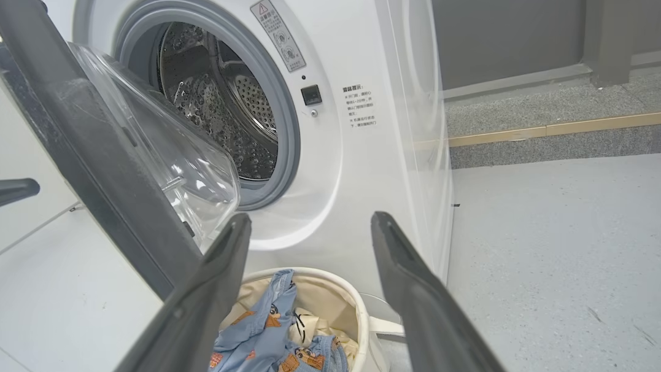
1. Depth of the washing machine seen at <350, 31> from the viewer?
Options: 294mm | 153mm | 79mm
294mm
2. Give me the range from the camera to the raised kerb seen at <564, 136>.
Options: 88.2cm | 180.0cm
88.2cm
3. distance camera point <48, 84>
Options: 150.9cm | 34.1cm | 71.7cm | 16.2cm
16.2cm
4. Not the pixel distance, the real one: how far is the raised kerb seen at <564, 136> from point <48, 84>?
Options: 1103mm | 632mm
1103mm
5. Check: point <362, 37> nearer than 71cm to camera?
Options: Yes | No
Yes
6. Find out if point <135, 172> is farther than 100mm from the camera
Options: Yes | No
Yes
